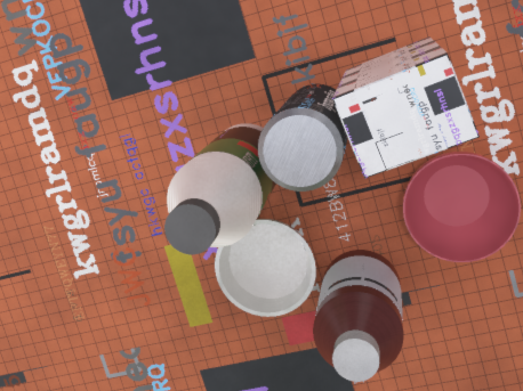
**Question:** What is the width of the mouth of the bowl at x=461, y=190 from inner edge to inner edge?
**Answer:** About 8 cm

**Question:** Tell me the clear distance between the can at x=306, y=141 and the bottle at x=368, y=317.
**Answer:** About 9 cm

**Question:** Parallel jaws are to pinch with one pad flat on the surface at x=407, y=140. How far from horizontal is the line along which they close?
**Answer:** About 90°

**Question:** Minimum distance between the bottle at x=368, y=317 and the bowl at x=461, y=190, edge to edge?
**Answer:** About 3 cm

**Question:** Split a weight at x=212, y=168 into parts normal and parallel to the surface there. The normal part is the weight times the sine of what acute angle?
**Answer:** About 24°

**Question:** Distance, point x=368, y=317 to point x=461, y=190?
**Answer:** About 14 cm

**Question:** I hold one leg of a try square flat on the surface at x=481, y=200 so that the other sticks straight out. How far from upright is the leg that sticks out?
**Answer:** About 0°

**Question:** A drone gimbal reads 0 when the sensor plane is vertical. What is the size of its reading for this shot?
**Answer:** About 72°

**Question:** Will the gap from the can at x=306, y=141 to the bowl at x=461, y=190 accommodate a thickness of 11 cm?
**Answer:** No

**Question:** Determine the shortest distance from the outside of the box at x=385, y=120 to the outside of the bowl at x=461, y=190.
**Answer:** About 3 cm

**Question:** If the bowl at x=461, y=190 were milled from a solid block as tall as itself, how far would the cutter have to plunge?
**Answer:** About 4 cm

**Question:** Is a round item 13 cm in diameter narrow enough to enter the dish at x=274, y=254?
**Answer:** No

